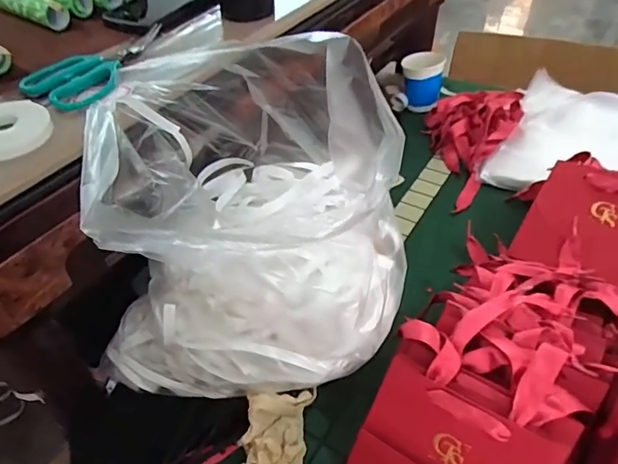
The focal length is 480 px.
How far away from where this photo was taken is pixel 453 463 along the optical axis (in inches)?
15.45

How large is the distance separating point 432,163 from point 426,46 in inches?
11.87

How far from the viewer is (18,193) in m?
0.368

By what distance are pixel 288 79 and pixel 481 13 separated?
235.8 cm

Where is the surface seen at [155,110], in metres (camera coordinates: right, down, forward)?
(-0.140, -0.110, 0.435)

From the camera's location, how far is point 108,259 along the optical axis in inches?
18.34

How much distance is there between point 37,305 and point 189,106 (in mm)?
232

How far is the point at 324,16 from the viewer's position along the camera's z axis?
624 millimetres

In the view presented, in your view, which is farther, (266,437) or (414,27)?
(414,27)

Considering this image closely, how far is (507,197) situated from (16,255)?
62.5cm

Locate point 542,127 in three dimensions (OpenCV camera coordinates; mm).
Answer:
(344, -153, 754)

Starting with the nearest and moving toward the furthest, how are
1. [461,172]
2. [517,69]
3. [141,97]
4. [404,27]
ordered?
[141,97] → [461,172] → [404,27] → [517,69]

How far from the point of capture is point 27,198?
37.3cm

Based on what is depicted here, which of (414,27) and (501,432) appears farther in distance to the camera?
(414,27)

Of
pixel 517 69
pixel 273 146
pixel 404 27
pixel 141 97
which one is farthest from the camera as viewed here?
pixel 517 69

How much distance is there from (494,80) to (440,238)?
83.1cm

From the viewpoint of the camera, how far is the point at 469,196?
2.358ft

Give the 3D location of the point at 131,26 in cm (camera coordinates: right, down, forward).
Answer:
(-20.2, -23.2, 54.7)

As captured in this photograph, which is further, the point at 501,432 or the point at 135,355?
the point at 135,355

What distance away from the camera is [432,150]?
0.806 metres

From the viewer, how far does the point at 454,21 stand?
2.386m

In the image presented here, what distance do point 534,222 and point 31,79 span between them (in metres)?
0.546

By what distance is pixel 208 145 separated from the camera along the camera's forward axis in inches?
19.46
